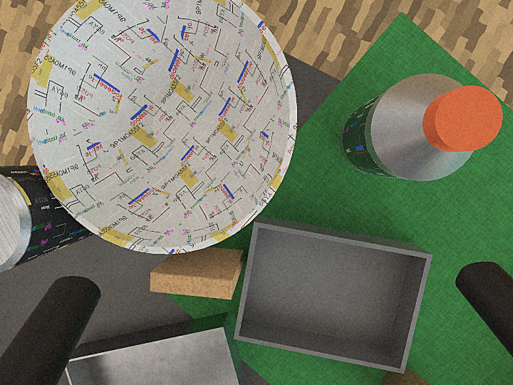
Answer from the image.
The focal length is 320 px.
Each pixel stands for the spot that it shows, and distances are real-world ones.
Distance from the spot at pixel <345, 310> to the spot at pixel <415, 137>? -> 19.6 cm
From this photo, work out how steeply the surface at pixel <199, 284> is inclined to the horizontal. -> 0 deg
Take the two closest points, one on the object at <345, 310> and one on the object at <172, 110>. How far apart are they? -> 2.4 cm
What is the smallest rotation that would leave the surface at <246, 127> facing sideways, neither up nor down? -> 45 deg
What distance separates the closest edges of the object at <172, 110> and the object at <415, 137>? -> 4.3 cm
